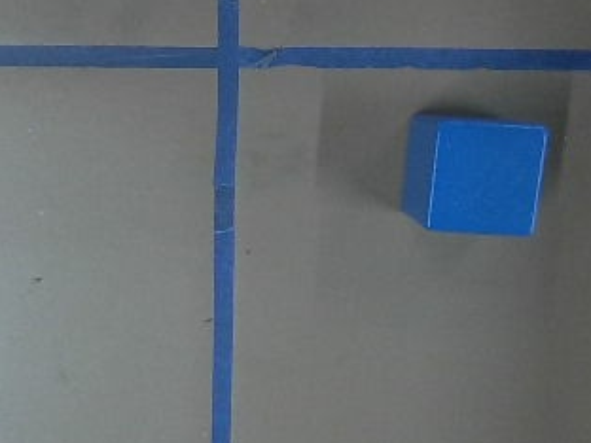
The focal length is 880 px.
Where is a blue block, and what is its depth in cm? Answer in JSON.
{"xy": [478, 171], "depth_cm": 38.8}
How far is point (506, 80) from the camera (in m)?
0.428
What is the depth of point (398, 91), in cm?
42.9
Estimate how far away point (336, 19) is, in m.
0.420
